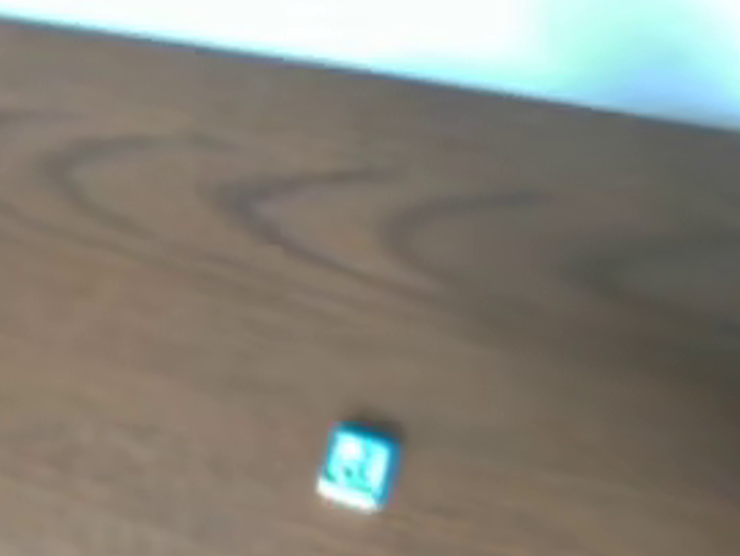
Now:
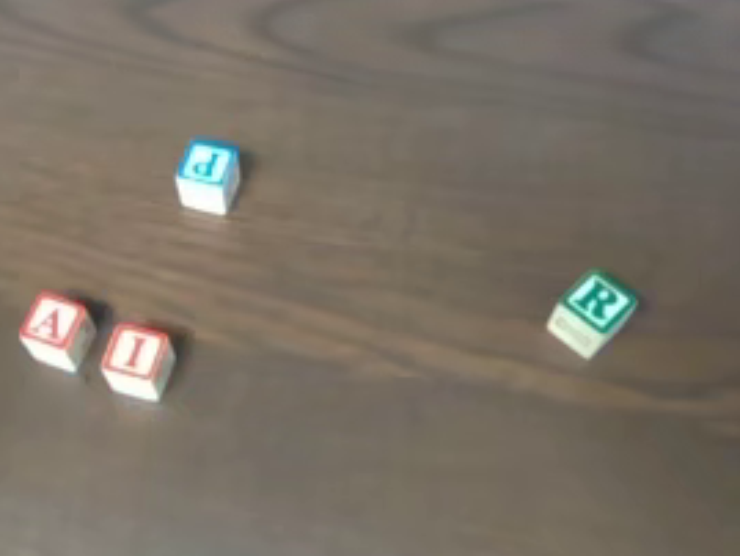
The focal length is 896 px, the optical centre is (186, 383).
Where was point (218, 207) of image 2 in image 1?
[366, 503]
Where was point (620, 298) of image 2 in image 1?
out of view
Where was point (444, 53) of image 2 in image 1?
[625, 294]
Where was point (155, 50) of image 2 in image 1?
[268, 267]
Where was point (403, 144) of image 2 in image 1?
[584, 421]
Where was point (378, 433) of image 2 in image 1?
out of view
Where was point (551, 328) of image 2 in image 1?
out of view
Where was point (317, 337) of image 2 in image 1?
out of view
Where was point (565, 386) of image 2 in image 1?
out of view
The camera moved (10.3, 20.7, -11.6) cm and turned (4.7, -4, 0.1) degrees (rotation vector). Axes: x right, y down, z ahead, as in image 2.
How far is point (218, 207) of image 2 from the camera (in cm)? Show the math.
Match in image 1: (366, 503)
Lens distortion: small
Corrected for the turn = (366, 503) rotated by (-4.7, 4, -0.1) degrees = (436, 581)
Parallax in y = 581 - 207 = 374 px
Pixels from centre = 581 - 383 = 198 px
Depth = (focal length · move down - pixels from centre · move ahead) / parallax = (896 · 20.7 - 198 · (-11.6)) / 374 = (18547.2 - (-2296.8)) / 374 = 20844 / 374 = 55.7 cm
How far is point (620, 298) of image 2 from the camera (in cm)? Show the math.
Match in image 1: out of view, so can't triangulate
Depth ≈ 46.7 cm
